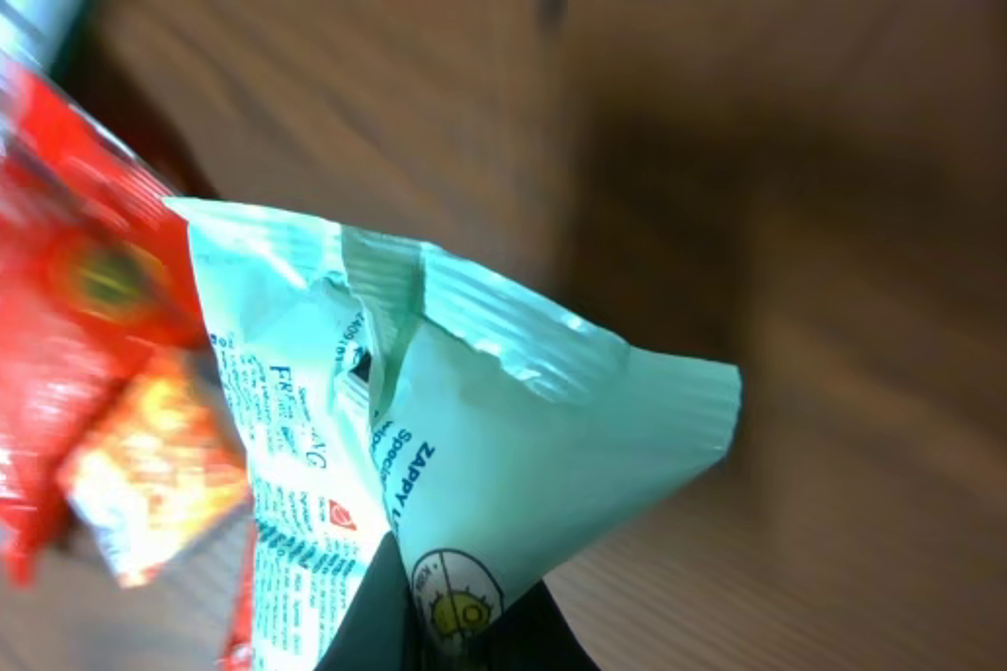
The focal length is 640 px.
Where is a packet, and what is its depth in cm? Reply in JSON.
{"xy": [155, 476], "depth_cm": 20.4}
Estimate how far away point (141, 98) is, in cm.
22.9
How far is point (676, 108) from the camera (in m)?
0.185
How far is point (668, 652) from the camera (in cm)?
20.0
